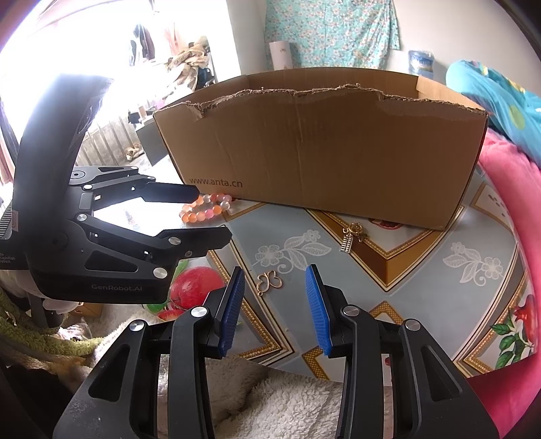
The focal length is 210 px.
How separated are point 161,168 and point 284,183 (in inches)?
10.68

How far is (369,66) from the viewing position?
142.8 centimetres

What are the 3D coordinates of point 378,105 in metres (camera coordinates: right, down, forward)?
(0.062, -0.072, 0.102)

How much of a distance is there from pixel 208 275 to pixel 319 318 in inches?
4.20

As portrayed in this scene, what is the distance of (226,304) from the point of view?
0.083 m

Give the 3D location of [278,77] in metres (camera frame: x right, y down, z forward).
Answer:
(0.003, -0.247, 0.293)

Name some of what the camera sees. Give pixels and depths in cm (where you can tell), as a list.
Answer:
- fruit-patterned tablecloth [423, 270]: 12.9 cm
- pink blanket [507, 189]
- torn cardboard box [321, 152]: 14.4 cm
- ladder-like charm [352, 235]: 16.4 cm
- gold butterfly pendant [269, 282]: 14.8 cm

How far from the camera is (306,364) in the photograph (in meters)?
0.104

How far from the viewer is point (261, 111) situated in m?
0.135

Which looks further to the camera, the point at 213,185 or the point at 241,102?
the point at 213,185

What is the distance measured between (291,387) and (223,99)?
0.741 feet

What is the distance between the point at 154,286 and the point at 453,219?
0.780 ft

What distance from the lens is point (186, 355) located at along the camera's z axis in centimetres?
5.3

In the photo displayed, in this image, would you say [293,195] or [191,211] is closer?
[293,195]

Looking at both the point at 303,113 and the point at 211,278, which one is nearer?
the point at 303,113

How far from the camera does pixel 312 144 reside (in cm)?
14.2

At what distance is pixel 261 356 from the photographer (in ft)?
0.365

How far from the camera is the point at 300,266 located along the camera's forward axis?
15.4 centimetres
